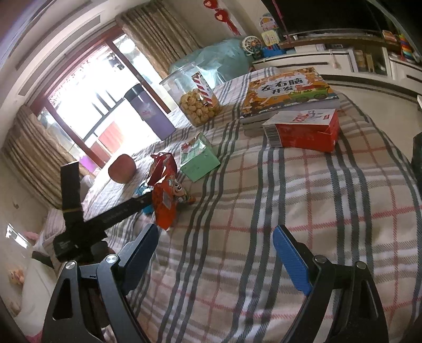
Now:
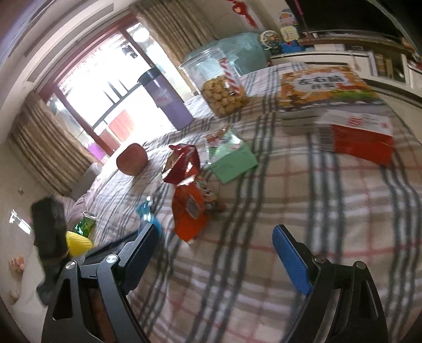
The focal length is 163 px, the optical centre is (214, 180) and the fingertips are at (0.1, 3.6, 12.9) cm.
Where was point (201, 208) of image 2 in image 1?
[173, 201]
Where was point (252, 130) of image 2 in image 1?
[220, 135]
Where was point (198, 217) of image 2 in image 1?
[171, 207]
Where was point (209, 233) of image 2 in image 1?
[181, 220]
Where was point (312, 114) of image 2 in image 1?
[266, 117]
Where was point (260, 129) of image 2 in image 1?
[227, 135]
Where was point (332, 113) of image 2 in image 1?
[281, 114]
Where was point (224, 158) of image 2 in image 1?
[191, 161]
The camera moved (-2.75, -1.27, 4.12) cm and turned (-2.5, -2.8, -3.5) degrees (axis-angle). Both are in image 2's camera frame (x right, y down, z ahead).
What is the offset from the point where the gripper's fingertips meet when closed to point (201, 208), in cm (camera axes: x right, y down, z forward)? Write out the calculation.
Same point in image 1: (173, 201)
Lens distortion: too large to triangulate
Estimated depth ≈ 13.5 cm
Right of the camera = (x − centre x) × depth ÷ focal length = (201 − 214) × 13.5 ÷ 163 = -1.1 cm
Down from the camera = (y − centre y) × depth ÷ focal length = (208 − 180) × 13.5 ÷ 163 = 2.3 cm
Offset = (right, down, depth) − fingertips = (-1.1, 2.3, 13.5) − (0.1, 3.6, 12.9) = (-1.2, -1.3, 0.6) cm
Between the fingers? maybe
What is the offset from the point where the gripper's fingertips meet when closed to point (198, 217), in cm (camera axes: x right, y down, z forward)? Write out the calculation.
Same point in image 1: (171, 207)
Lens distortion: small
Without the rotation = (171, 207) rotated by (2.5, 2.8, 3.5) degrees = (178, 197)
Disparity in x = 178 − 198 = -20 px
Pixels from centre = 178 − 214 = -36 px
Depth = (focal length × move right − pixels from centre × move ahead) ÷ disparity = (163 × (-2.75) − (-36) × 4.12) ÷ (-20) = (-448.25 − (-148.32)) ÷ (-20) = -299.93 ÷ (-20) = 15.0 cm
Right of the camera = (x − centre x) × depth ÷ focal length = (198 − 214) × 15.0 ÷ 163 = -1.5 cm
Down from the camera = (y − centre y) × depth ÷ focal length = (217 − 180) × 15.0 ÷ 163 = 3.4 cm
Offset = (right, down, depth) − fingertips = (-1.5, 3.4, 15.0) − (0.1, 3.6, 12.9) = (-1.6, -0.2, 2.1) cm
Between the fingers? no
